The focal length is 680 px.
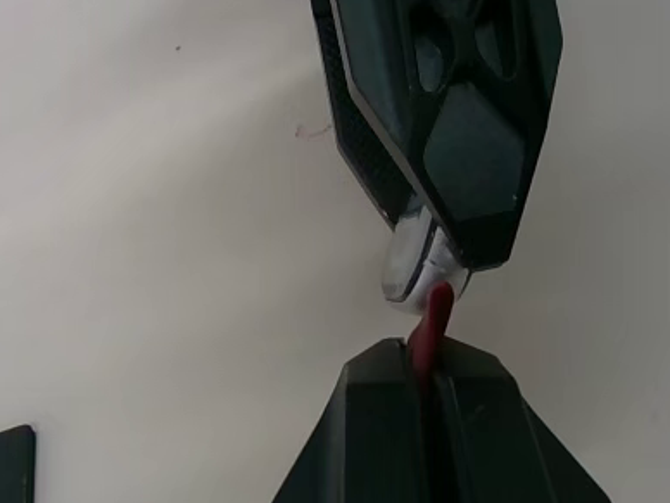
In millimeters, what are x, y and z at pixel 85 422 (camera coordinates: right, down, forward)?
(-72, 49, 195)

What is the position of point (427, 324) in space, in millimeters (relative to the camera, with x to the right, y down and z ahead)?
(12, 9, 84)

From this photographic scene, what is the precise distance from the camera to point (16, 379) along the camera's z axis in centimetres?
21.4

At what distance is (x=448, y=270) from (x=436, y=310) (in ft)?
0.048

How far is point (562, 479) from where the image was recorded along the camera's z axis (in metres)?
0.066

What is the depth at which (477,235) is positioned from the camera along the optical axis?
0.084 m

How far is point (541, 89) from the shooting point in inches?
3.23

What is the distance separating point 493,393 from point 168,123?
184 mm

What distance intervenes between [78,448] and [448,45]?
16.2 centimetres

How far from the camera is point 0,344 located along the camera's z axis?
8.80 inches

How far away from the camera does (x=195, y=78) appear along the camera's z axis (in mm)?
235

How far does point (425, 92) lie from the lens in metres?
0.080

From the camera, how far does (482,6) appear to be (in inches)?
3.14

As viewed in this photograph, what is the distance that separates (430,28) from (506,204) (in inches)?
0.90

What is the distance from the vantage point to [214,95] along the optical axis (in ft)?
0.747

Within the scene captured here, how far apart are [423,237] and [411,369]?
0.084 feet

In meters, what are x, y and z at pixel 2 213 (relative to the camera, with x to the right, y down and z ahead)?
(-0.120, -0.013, 0.251)
